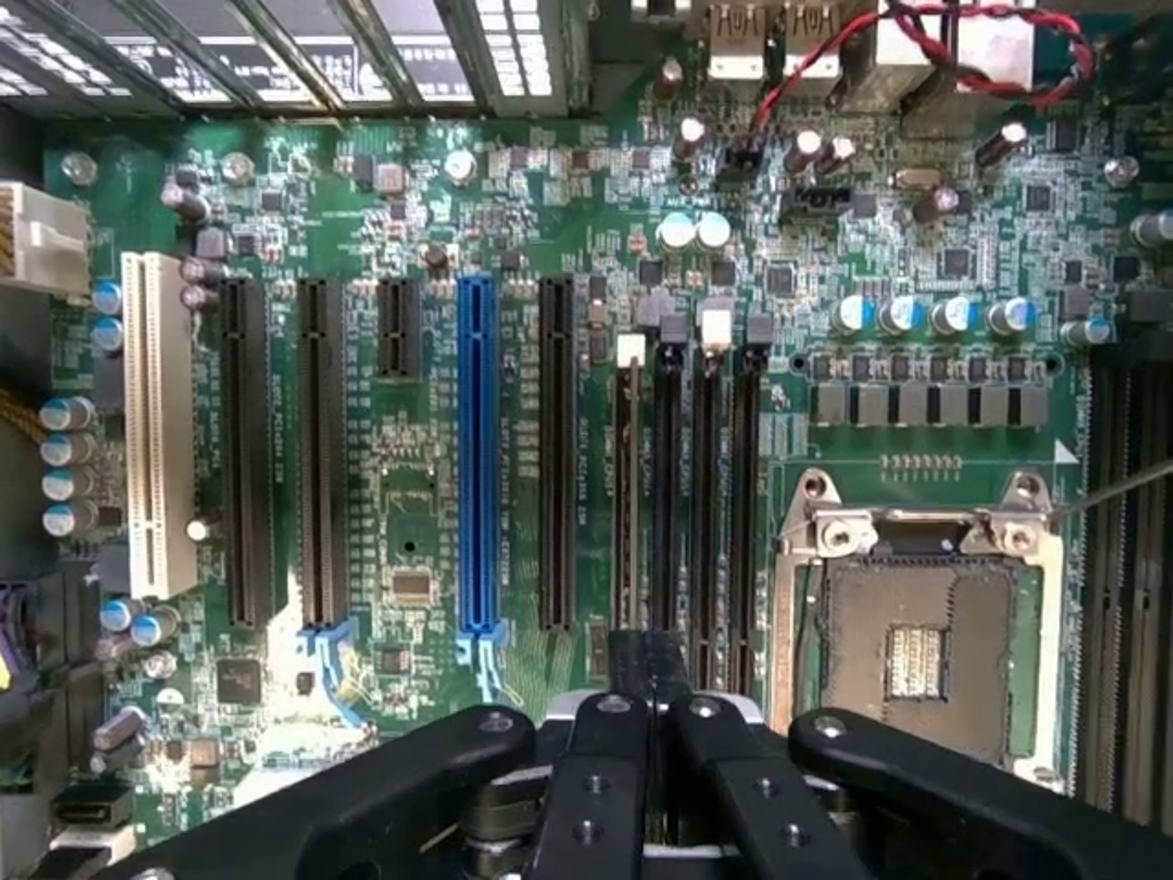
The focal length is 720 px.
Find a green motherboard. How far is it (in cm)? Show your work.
Location: (600, 255)
Edge pixels: (194, 476), (1085, 423)
Size in pixels = √((1085 − 194)² + (476 − 423)²) = 893 px
True size ≈ 23.5 cm
Depth = focal length × true size / size in pixels = 720 × 23.5 / 893 = 18.9 cm
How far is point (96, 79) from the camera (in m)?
0.165
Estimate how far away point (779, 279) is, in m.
0.185
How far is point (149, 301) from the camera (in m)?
0.173
